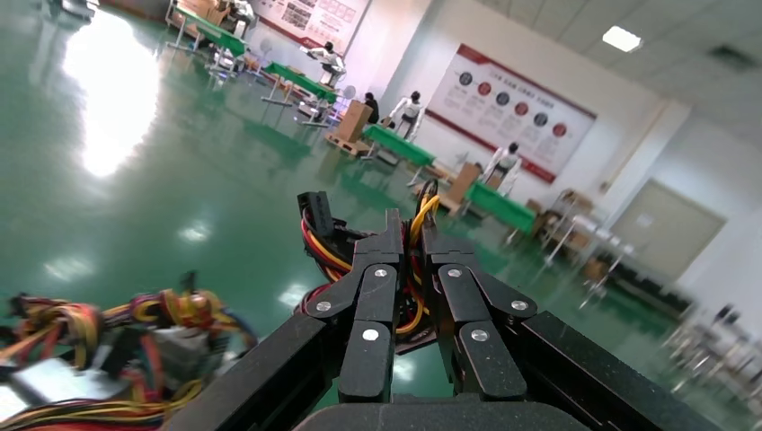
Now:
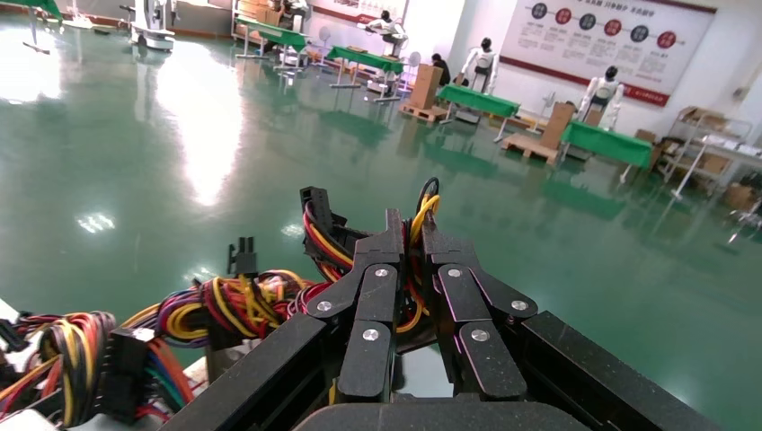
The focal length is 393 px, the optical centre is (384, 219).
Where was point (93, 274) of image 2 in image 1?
out of view
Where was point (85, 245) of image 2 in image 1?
out of view
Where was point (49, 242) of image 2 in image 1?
out of view
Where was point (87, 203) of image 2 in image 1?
out of view
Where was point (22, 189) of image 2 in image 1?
out of view
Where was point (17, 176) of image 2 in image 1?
out of view
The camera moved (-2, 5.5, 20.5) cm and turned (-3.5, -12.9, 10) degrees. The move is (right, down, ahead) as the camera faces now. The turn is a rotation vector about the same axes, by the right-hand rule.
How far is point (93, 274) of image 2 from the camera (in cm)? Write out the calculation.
In image 1: out of view, so can't triangulate
Depth by eye ≈ 171.4 cm
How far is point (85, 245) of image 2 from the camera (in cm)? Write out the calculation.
In image 1: out of view, so can't triangulate
Depth by eye ≈ 186.2 cm
